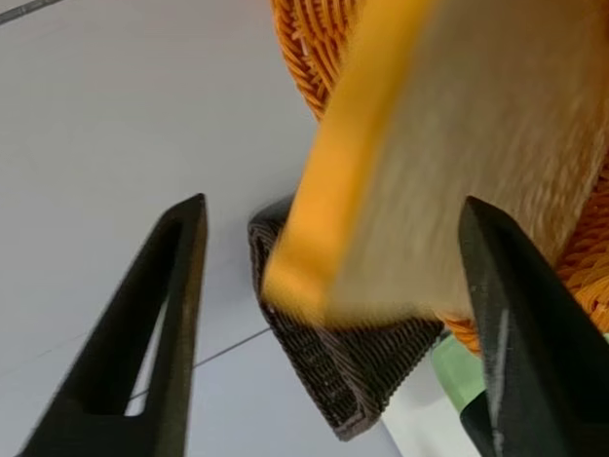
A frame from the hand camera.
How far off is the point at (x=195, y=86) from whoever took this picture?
The point at (x=195, y=86) has a depth from the camera of 355 millimetres.
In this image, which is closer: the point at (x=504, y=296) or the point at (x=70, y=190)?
Between the point at (x=504, y=296) and the point at (x=70, y=190), the one that comes first in depth is the point at (x=504, y=296).
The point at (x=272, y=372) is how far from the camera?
The estimated depth of the point at (x=272, y=372) from the camera is 988 millimetres.
